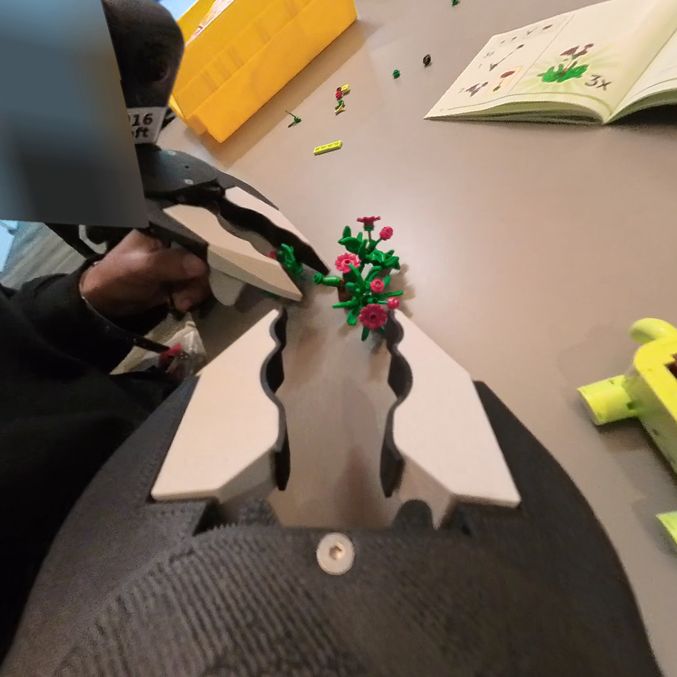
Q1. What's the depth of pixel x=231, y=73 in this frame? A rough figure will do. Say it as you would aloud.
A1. forty-one centimetres

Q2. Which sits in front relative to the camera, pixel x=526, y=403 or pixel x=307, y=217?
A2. pixel x=526, y=403

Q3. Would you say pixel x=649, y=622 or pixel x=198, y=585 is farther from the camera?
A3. pixel x=649, y=622

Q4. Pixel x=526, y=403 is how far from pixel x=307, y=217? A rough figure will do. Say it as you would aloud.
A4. twenty-three centimetres

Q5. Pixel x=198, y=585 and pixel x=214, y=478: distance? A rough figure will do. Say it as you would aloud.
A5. two centimetres

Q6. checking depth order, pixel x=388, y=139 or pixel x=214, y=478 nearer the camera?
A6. pixel x=214, y=478

